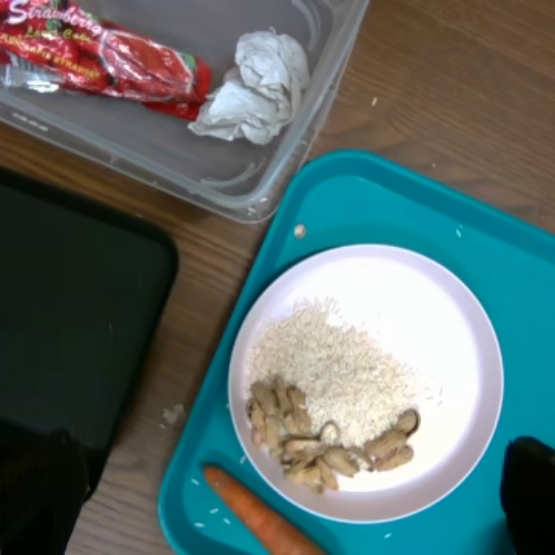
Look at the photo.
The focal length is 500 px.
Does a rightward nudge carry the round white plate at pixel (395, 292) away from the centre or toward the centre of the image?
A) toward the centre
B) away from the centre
B
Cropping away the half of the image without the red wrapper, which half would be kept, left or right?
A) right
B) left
B
